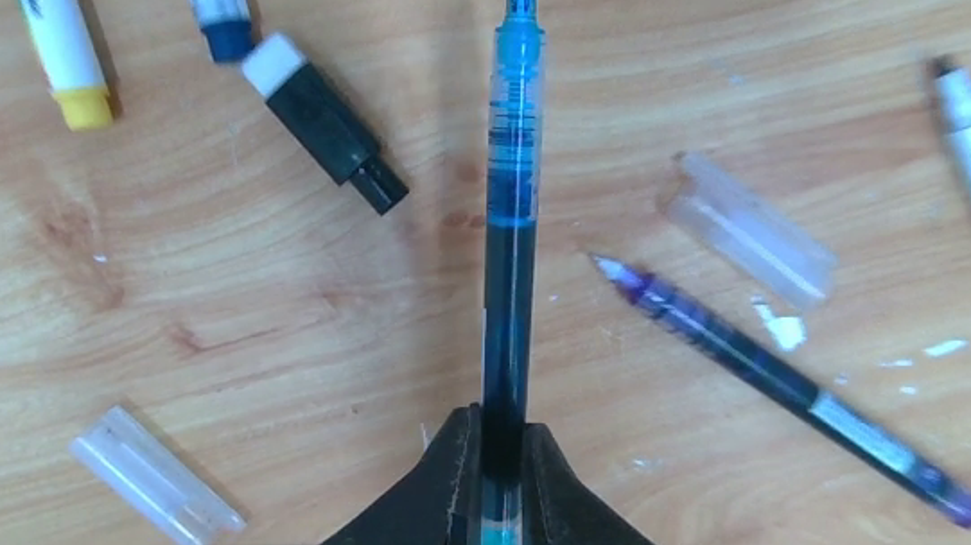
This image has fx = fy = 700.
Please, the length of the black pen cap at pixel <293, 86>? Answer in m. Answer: 0.041 m
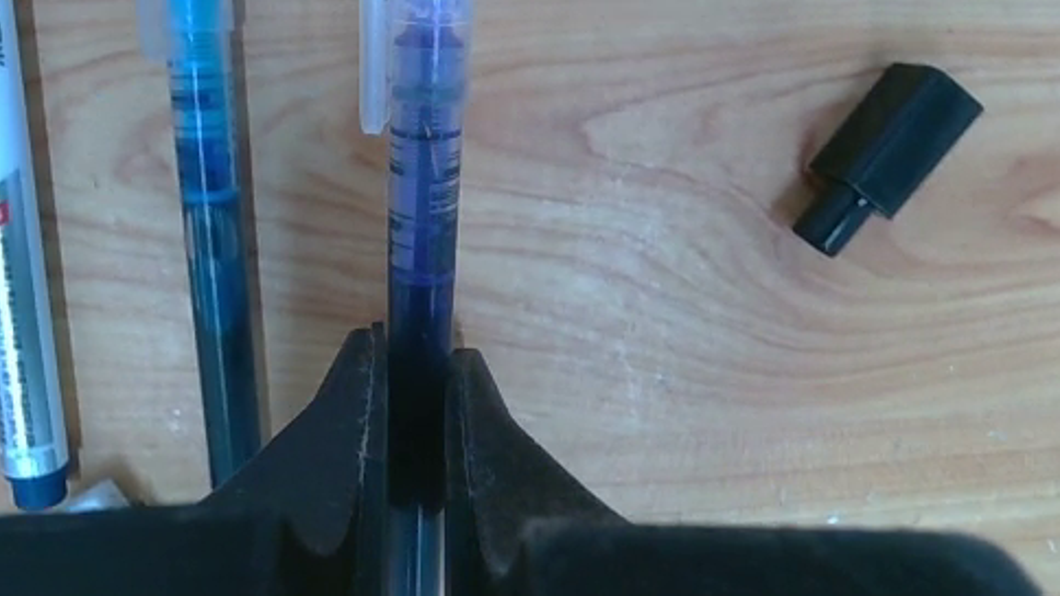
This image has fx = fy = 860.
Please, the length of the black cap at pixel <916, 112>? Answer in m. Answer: 0.033 m
